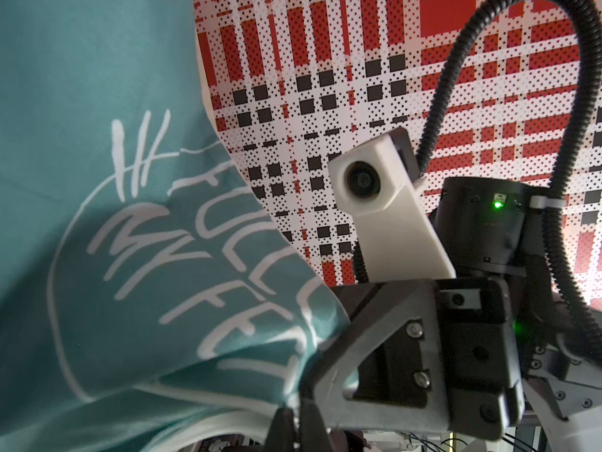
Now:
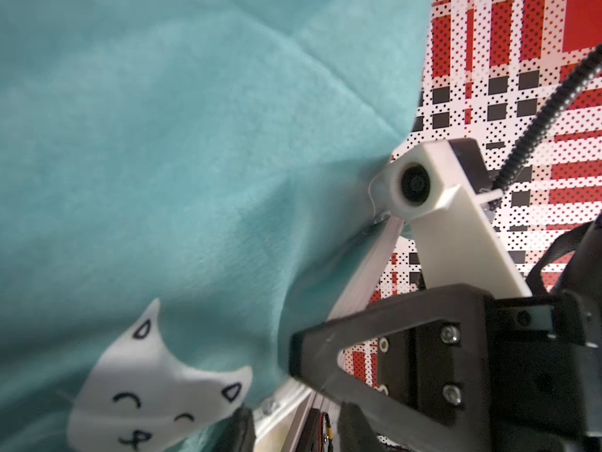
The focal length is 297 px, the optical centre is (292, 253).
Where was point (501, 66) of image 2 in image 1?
[373, 50]
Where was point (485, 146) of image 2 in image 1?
[369, 124]
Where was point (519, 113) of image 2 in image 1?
[393, 93]
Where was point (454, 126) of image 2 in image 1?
[341, 107]
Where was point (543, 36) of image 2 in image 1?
[405, 22]
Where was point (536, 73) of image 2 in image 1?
[403, 56]
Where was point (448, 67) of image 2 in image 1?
[329, 51]
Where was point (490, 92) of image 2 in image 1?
[367, 74]
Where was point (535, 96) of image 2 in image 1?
[404, 77]
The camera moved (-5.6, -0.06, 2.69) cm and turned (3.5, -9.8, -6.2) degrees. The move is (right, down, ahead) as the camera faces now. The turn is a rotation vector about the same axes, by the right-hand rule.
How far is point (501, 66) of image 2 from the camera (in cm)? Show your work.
In image 1: (373, 50)
Lens distortion: small, but non-square pixels can throw off triangulation
Estimated depth: about 38.3 cm
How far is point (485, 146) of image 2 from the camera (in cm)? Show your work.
In image 1: (369, 124)
Lens distortion: small, but non-square pixels can throw off triangulation
Estimated depth: about 41.1 cm
